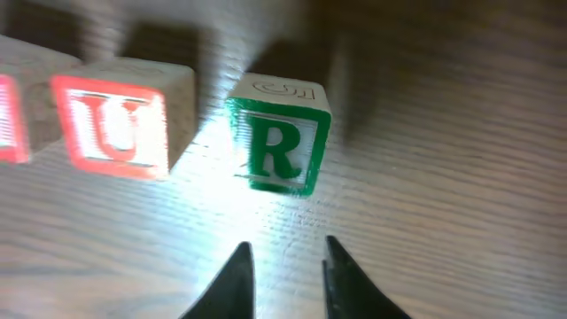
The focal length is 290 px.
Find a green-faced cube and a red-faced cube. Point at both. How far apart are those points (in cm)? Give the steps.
Green-faced cube: pixel (278, 106), depth ≈ 7.6 cm
Red-faced cube: pixel (125, 97), depth ≈ 7.9 cm
Gap in the image plane ≈ 4.3 cm
Depth gap = 7.9 - 7.6 = 0.3 cm
Distance = sqrt(gap in the image plane^2 + depth gap^2) = sqrt(4.3^2 + 0.3^2) = 4.3 cm
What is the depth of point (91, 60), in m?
0.10
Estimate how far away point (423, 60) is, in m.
0.10
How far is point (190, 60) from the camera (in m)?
0.10
